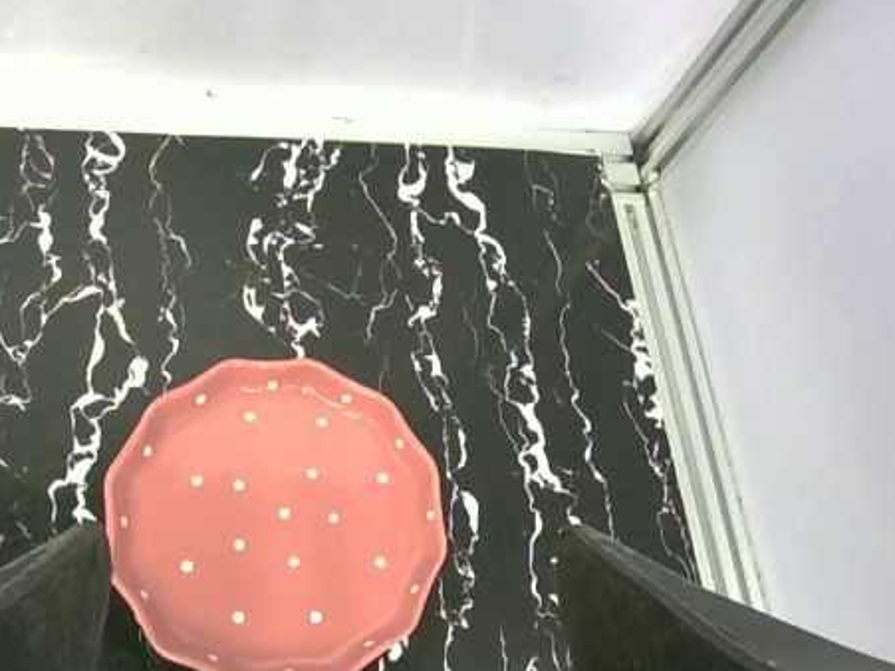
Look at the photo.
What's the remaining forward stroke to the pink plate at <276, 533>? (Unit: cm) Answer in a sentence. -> Measured along the approach axis, the fingertips are short of the pink plate at <276, 533> by 17.3 cm.
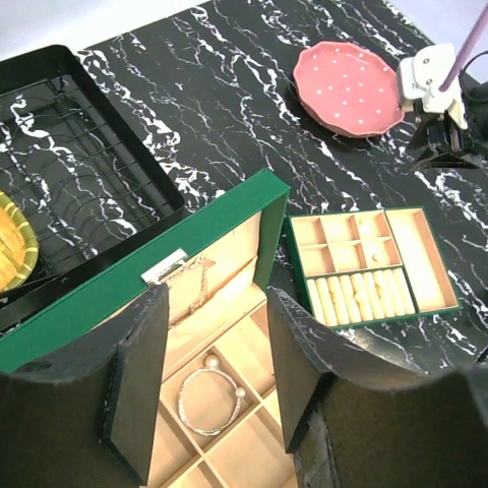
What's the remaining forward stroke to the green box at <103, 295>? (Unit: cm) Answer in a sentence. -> Measured along the approach axis, the fingertips are short of the green box at <103, 295> by 5.5 cm.
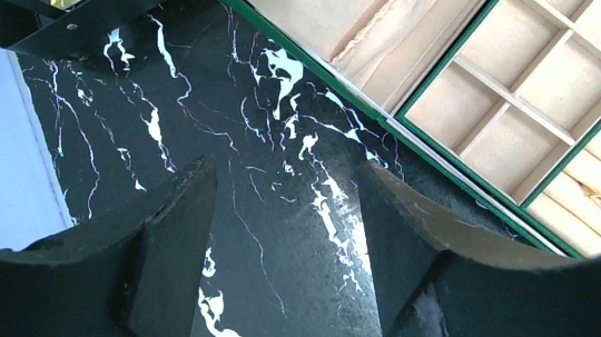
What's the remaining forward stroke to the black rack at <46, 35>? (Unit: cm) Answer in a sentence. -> Measured along the approach axis, the fingertips are short of the black rack at <46, 35> by 18.2 cm.
